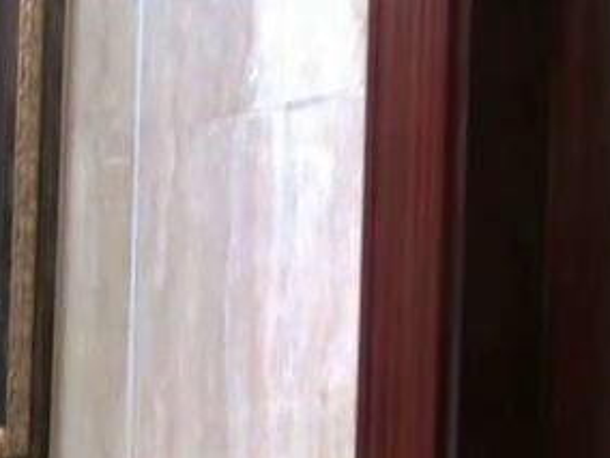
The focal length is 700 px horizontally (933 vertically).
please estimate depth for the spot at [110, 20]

0.76 m.

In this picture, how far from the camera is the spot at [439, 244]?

0.43 m.

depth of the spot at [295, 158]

0.56 m.

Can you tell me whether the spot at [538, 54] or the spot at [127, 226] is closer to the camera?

The spot at [538, 54].

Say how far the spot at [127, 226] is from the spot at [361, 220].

0.35 m.

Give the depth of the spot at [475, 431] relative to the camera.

0.44 m.

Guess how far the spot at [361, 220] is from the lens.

0.50 m.

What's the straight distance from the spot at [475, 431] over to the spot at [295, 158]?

0.22 m.

